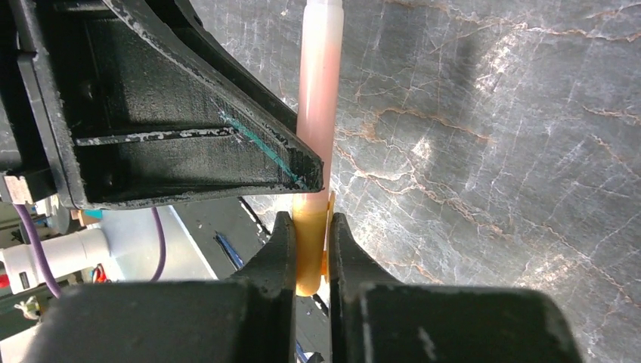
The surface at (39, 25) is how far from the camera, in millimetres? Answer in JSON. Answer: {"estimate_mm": 90}
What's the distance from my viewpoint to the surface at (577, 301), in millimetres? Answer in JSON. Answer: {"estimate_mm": 142}
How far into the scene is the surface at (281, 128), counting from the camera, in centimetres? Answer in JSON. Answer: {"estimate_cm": 11.3}
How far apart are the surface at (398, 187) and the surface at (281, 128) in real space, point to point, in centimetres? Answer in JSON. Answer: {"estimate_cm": 10.1}
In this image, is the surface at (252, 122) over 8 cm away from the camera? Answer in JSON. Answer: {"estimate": true}
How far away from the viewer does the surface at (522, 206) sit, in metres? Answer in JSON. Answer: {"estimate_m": 0.150}
